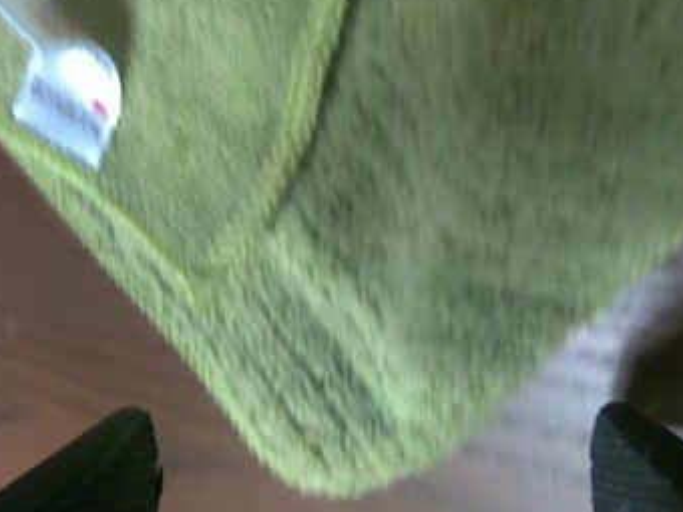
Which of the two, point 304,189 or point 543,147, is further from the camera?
point 304,189
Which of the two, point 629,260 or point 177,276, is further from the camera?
point 177,276
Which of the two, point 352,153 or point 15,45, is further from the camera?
point 15,45
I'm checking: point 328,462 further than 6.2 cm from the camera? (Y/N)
Y
